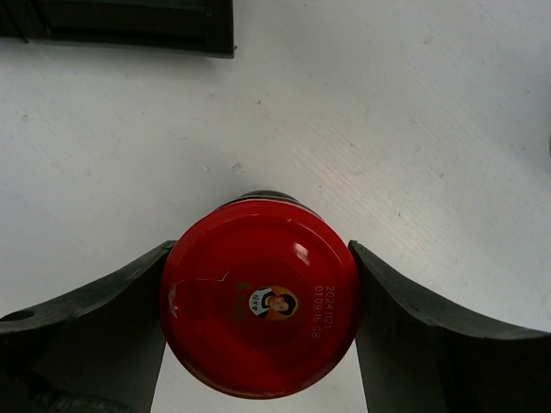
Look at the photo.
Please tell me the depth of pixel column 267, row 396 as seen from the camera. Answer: Approximately 0.117m.
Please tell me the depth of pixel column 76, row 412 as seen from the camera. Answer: Approximately 0.075m.
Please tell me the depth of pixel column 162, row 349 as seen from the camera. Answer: Approximately 0.128m.
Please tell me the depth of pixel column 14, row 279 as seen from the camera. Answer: Approximately 0.253m.
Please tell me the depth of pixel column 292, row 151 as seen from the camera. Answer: Approximately 0.247m.
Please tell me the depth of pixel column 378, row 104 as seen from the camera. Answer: Approximately 0.245m.
